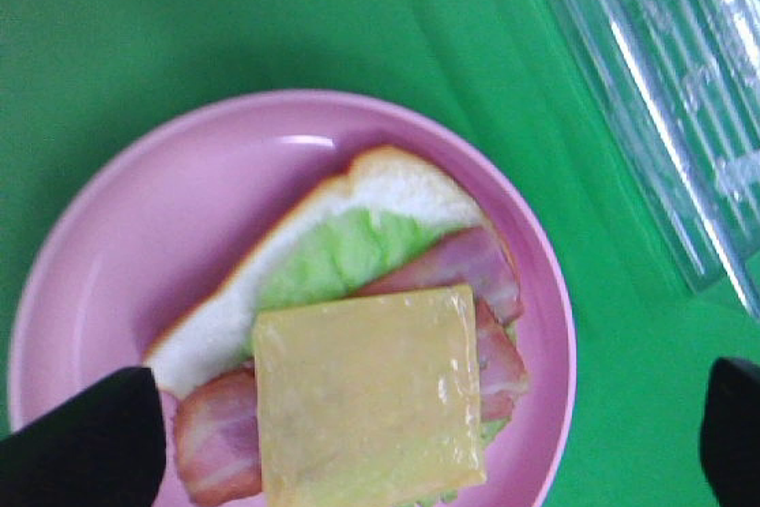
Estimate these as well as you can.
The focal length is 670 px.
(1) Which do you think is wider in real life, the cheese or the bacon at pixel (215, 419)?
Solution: cheese
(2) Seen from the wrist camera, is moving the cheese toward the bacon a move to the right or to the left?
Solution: left
